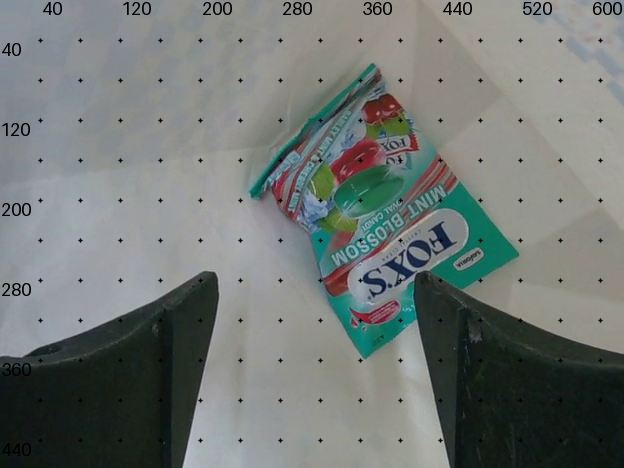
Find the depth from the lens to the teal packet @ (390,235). 26.1 cm
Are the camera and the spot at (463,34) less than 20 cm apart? no
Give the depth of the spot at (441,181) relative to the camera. 25.9 cm
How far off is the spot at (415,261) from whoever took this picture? 26.5 cm
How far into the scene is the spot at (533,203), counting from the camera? 24.6 cm
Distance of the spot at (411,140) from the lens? 26.2 cm
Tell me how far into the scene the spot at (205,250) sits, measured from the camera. 25.9 cm
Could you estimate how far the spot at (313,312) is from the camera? 27.3 cm
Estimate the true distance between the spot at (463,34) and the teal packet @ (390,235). 13.5 cm
